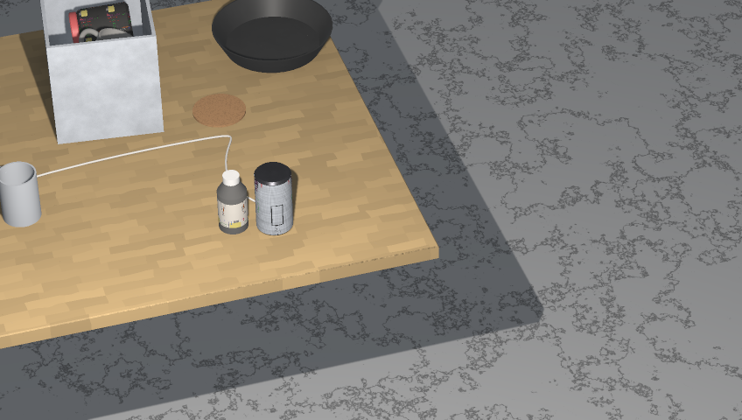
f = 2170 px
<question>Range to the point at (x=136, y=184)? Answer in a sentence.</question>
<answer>In this image, the depth of the point at (x=136, y=184) is roughly 3.98 metres.</answer>
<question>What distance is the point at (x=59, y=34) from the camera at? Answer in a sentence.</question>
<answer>The estimated depth of the point at (x=59, y=34) from the camera is 4.28 metres.</answer>
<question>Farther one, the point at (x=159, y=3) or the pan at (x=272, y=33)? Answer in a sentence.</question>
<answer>Of the point at (x=159, y=3) and the pan at (x=272, y=33), the more remote from the camera is the point at (x=159, y=3).</answer>
